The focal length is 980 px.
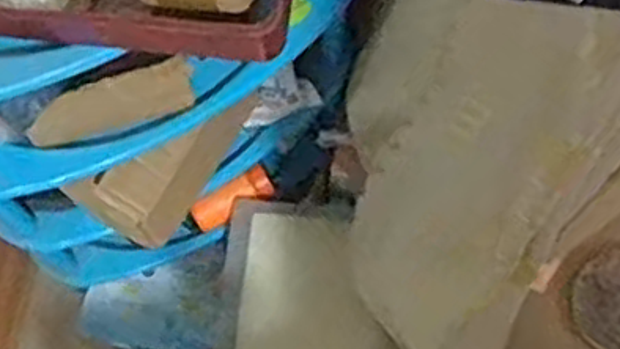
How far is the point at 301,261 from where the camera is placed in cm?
123.4

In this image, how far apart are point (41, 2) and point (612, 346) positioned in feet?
3.06

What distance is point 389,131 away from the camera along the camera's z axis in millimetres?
1025

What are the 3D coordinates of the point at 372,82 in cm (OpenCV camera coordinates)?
(6.7, -10.1, 106.7)

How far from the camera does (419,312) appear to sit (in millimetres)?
1106

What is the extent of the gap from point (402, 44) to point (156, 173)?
0.28m

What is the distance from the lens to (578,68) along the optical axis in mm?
841

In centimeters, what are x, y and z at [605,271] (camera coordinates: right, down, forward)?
(38.4, 12.4, 132.6)

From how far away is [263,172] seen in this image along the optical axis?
1.24 m

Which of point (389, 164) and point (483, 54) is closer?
point (483, 54)

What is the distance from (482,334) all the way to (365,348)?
0.631 ft

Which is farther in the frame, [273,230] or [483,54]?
[273,230]

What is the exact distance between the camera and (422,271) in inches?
42.40

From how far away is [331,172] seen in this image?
1.21m

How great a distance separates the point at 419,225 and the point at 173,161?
0.898 feet

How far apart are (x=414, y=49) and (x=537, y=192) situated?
0.18m

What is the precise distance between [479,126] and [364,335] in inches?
16.27

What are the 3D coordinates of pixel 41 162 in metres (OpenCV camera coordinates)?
(-0.247, -0.011, 0.886)

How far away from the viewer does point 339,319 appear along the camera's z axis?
1237 millimetres

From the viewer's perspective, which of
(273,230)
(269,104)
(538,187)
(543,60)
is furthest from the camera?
(273,230)

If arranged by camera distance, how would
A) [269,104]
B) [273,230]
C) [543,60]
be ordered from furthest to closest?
[273,230]
[269,104]
[543,60]

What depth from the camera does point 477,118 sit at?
913 mm

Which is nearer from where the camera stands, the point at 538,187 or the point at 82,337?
the point at 538,187
